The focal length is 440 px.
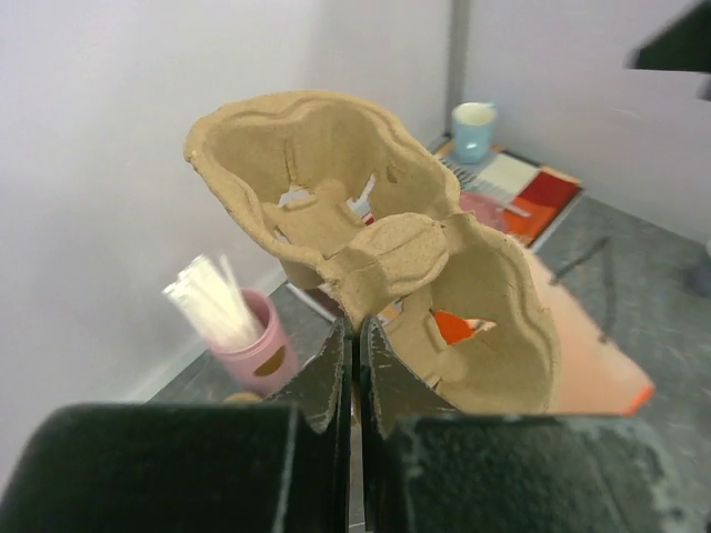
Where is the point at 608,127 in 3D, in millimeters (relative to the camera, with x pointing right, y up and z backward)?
(463, 265, -812)

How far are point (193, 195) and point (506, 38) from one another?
65.8 cm

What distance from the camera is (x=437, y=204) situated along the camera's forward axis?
188 mm

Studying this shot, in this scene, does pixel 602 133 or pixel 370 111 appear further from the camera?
pixel 602 133

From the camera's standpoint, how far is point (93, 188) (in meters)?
0.519

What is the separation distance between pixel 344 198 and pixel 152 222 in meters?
0.473

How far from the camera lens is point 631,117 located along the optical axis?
0.773 metres

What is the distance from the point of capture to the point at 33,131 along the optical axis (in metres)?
0.447

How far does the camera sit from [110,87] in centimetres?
48.0

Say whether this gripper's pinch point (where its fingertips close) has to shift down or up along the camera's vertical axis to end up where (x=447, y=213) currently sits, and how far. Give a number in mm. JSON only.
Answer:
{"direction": "up", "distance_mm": 41}

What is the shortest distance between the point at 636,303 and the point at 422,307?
0.674 metres

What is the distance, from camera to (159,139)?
0.551 m

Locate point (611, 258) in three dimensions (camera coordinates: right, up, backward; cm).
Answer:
(45.4, 1.8, -78.6)

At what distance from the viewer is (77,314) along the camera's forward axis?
582mm

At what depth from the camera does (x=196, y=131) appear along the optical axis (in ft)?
0.593

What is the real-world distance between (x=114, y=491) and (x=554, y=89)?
0.966 meters

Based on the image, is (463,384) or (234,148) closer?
(234,148)

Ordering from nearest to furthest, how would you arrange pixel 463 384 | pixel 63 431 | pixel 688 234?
pixel 63 431, pixel 463 384, pixel 688 234

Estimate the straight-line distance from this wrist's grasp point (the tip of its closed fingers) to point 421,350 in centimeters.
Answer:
7.3

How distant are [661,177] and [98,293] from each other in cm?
96.3

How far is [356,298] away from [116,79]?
47.9cm

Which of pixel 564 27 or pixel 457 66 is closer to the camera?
pixel 564 27

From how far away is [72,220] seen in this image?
0.519 m

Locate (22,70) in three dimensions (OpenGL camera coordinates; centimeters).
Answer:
(-32.7, 19.1, -41.7)

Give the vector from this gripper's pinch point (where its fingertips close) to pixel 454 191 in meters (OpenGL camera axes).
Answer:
(0.042, 0.051, -0.038)

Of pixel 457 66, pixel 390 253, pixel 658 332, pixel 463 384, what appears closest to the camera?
pixel 390 253

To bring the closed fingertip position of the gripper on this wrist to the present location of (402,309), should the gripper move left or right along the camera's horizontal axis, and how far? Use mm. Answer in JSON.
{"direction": "right", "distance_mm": 21}
